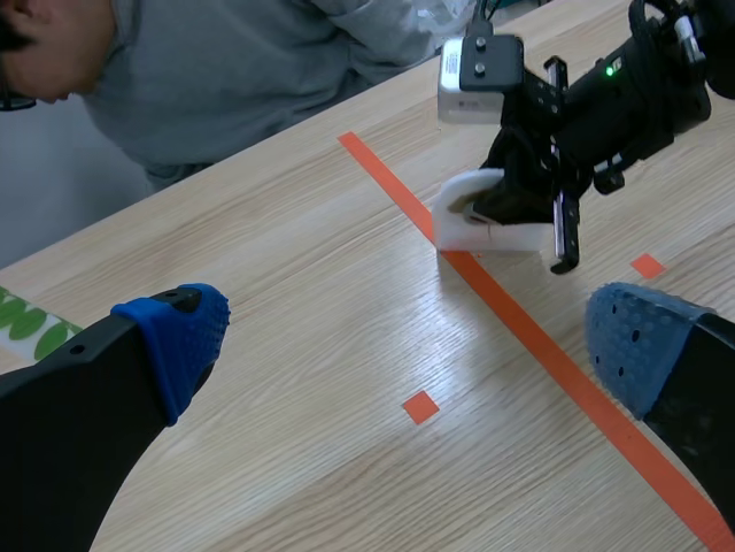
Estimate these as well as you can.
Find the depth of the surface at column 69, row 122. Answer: The surface at column 69, row 122 lies at roughly 817 mm from the camera.
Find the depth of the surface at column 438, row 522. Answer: The surface at column 438, row 522 lies at roughly 281 mm from the camera.
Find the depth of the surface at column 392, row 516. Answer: The surface at column 392, row 516 lies at roughly 289 mm from the camera.
